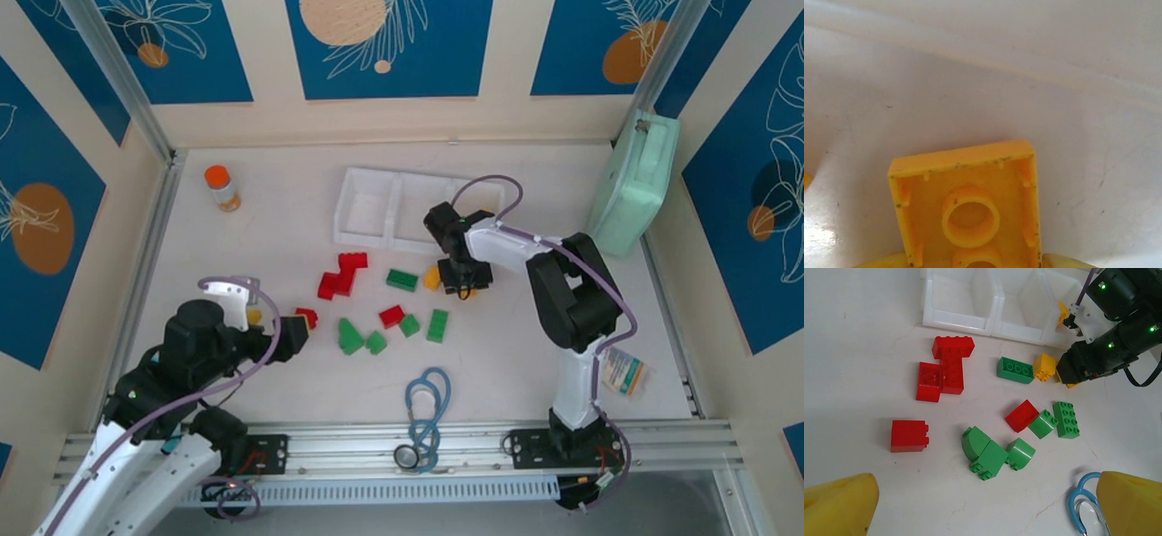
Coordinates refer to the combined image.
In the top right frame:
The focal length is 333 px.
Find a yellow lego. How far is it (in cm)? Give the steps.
Position in the image: (973, 244)
Opposite edges: (907, 258), (1039, 245)
Size in pixels = sqrt((1039 - 907)^2 + (258 - 245)^2) = 133 px
Real size: about 3.2 cm
Depth = focal length * real size / size in pixels = 333 * 3.2 / 133 = 8.0 cm
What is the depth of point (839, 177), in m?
0.081
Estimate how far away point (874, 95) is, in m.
0.076
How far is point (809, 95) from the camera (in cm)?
7.4
